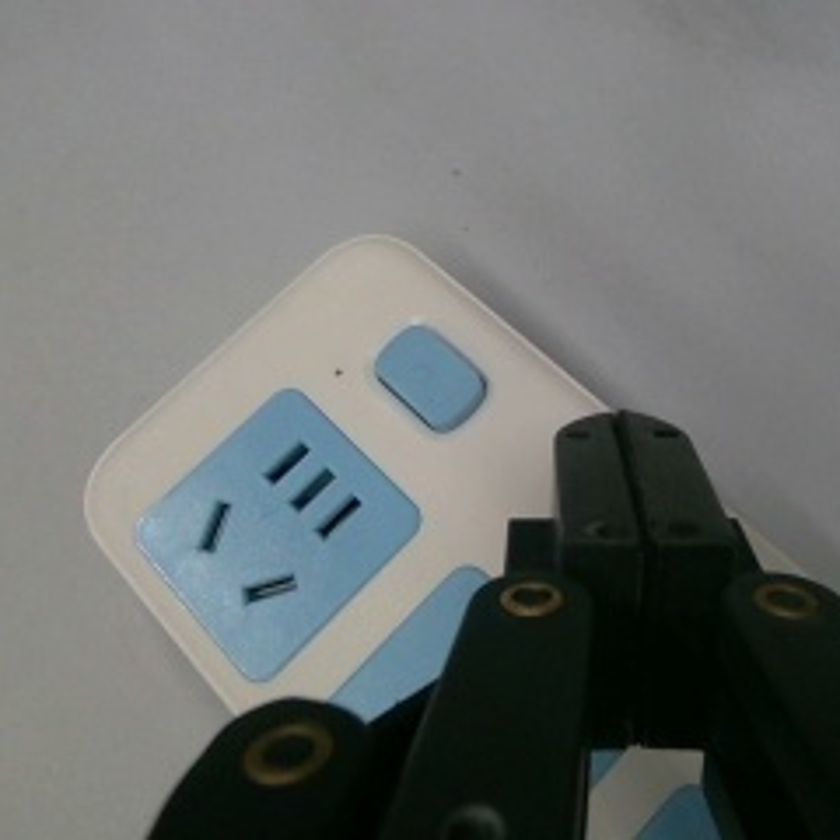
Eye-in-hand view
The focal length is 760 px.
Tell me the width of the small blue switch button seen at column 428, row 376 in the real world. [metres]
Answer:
Around 0.011 m, I'd say.
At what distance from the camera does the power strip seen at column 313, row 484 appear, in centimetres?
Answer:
Its depth is about 11.5 cm.
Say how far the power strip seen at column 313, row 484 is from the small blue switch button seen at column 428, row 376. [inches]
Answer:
Around 0.9 in, point to point.
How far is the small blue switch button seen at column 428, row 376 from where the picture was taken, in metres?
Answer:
0.118 m, roughly.
